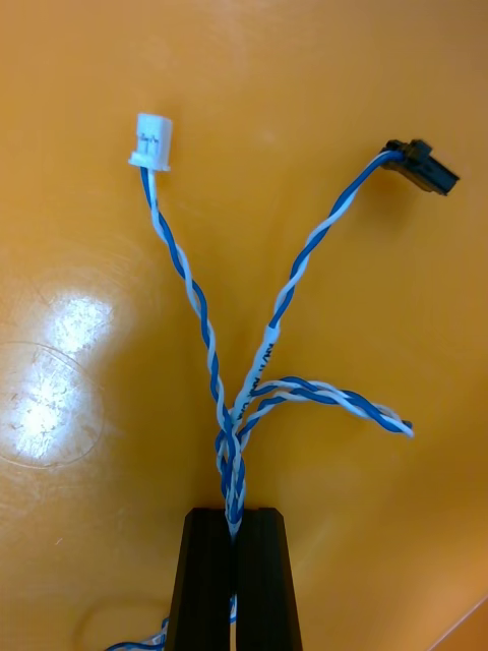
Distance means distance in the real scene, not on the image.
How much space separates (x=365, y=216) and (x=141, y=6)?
0.169 ft

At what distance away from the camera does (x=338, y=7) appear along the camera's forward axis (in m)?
0.064

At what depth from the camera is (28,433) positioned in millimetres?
91

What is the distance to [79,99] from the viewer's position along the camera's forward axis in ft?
0.224

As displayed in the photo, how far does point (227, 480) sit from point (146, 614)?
56 mm

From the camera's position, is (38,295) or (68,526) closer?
(38,295)

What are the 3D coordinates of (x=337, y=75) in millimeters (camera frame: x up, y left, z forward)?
(42, -17, 68)

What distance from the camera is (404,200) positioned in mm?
75

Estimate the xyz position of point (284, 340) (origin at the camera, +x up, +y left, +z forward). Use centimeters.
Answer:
(-0.3, -1.0, 8.4)

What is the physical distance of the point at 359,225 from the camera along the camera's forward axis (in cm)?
7.6

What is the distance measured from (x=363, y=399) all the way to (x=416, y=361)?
18mm

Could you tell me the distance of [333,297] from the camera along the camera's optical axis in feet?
0.267

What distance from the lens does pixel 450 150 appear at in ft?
0.236

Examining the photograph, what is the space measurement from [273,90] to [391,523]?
0.103 meters

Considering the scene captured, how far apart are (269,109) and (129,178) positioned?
2.8 cm

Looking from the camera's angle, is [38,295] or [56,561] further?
[56,561]

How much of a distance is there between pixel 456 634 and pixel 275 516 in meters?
0.073

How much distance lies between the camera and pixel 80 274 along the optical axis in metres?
0.079

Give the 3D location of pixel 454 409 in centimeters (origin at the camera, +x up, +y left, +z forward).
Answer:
(-1.9, -5.0, 9.1)

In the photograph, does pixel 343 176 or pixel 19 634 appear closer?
pixel 343 176

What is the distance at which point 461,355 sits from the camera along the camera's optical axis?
8.6 centimetres
